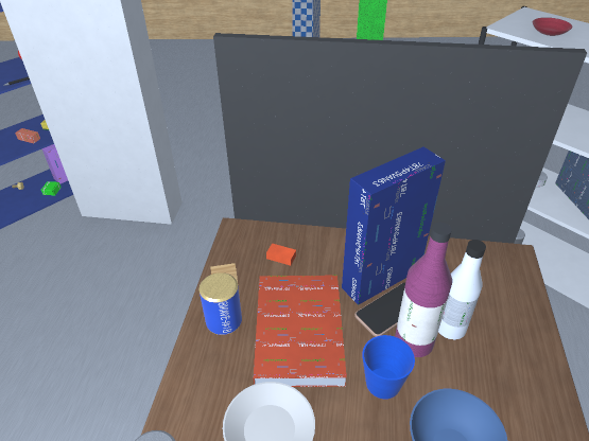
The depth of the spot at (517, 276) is 44 inches.
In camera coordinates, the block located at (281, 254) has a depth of 45 inches.
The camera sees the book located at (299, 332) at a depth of 39 inches.
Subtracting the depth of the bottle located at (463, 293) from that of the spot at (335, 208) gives 18 inches.
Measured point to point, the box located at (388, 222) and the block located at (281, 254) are 12 inches apart.
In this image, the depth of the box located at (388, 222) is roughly 38 inches.
